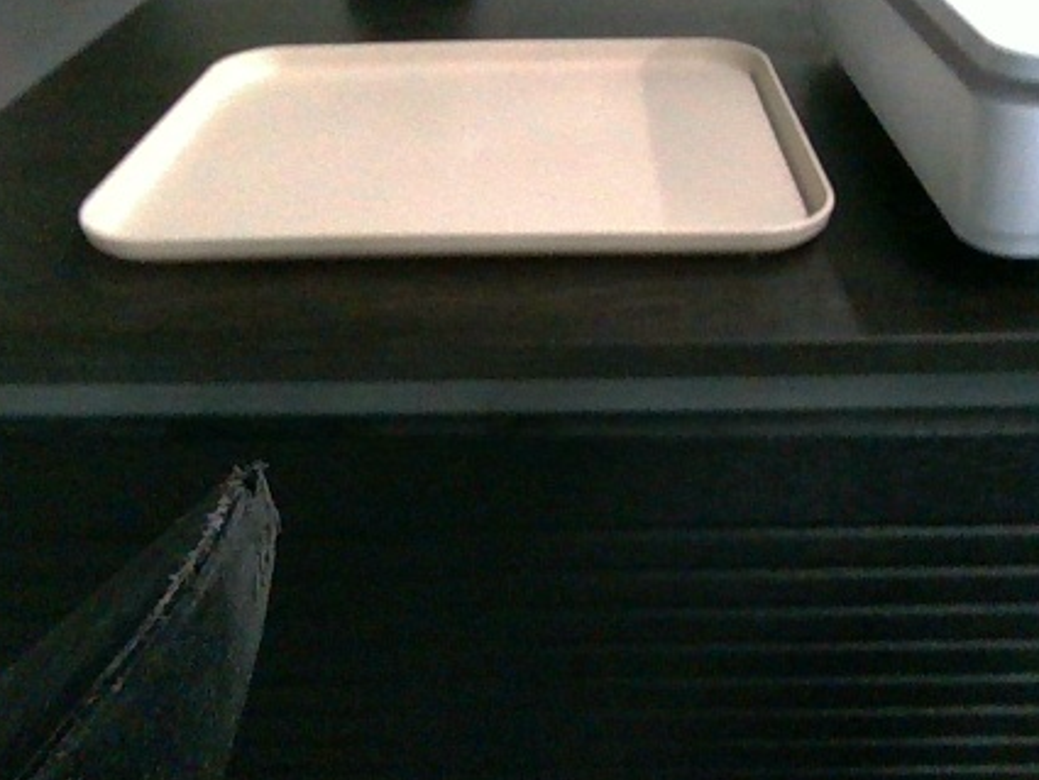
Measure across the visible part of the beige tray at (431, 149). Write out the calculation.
Real size ≈ 30.4 cm
Endpoints: (127, 154), (806, 143)
Apparent size = √((806 - 127)² + (154 - 143)²) = 679 px
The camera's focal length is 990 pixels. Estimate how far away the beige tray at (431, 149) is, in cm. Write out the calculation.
Depth = focal length · real size / apparent size = 990 · 30.4 / 679 = 44.3 cm
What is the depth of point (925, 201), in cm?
40.6
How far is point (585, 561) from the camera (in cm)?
36.6
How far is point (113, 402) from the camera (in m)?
0.353
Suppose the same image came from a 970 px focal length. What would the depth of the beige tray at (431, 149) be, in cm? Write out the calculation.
Depth = focal length · real size / apparent size = 970 · 30.4 / 679 = 43.4 cm
